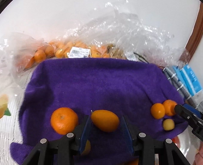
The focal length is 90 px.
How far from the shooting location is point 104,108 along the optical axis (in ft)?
0.529

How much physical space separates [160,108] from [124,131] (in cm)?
11.2

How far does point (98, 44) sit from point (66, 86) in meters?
0.164

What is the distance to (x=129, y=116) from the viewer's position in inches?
6.18

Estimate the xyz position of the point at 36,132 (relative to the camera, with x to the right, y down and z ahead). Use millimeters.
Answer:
(-95, 67, 93)

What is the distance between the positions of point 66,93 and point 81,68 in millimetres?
71

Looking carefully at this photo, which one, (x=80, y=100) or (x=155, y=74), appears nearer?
(x=80, y=100)

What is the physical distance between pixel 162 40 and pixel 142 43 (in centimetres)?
11.2

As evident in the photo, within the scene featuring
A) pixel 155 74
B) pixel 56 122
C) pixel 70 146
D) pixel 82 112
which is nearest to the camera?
pixel 70 146

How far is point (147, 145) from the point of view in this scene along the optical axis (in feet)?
0.177

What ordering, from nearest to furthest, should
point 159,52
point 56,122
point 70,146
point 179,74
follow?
point 70,146
point 56,122
point 179,74
point 159,52

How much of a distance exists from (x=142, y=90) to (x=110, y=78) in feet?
0.279

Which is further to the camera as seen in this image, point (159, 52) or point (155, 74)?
point (159, 52)

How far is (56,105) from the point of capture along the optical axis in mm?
147

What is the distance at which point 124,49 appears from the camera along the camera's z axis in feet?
0.907

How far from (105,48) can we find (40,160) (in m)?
0.287

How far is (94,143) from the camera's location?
0.114 metres

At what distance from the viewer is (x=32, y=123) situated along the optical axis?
96 millimetres

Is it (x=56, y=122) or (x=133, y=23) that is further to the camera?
(x=133, y=23)

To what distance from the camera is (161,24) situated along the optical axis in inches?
11.76

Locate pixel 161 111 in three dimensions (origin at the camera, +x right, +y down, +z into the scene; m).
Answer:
(0.118, 0.054, 0.148)

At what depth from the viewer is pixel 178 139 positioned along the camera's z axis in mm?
129

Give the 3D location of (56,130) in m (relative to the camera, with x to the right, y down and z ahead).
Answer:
(-0.063, 0.063, 0.102)
